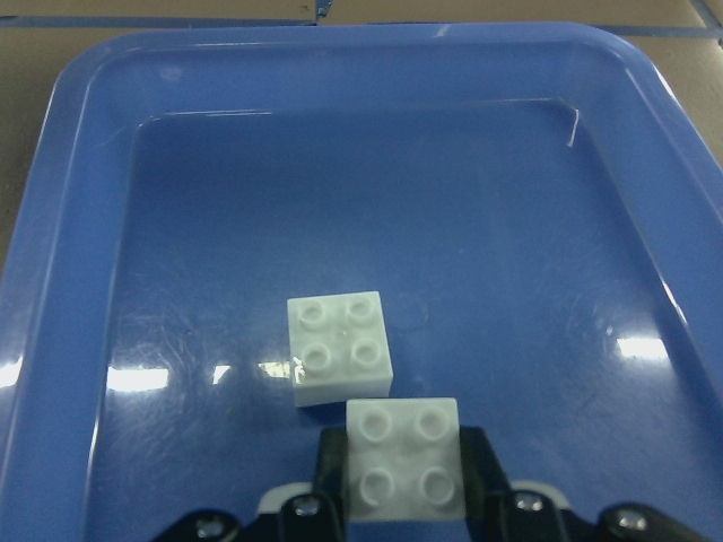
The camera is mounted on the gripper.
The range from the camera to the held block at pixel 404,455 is 5.8in.
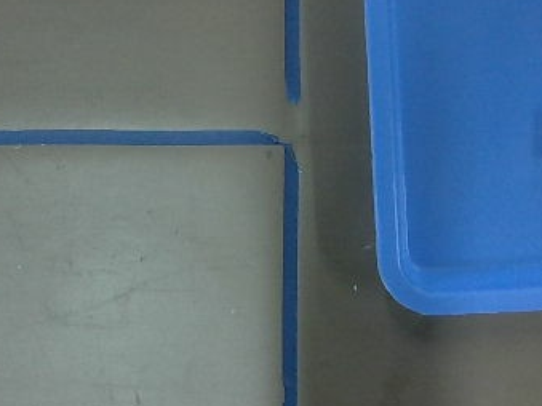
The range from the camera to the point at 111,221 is 19.9in.
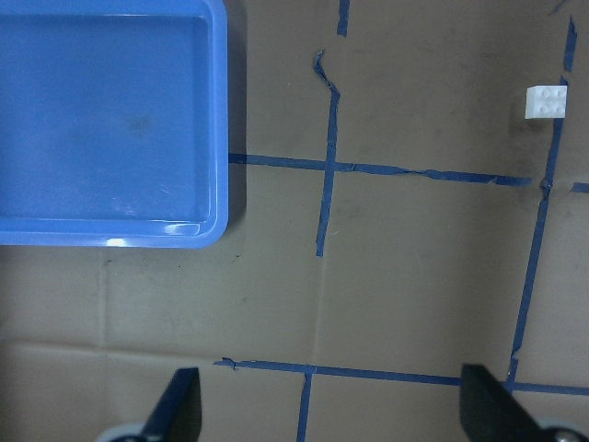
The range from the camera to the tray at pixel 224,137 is 17.0in.
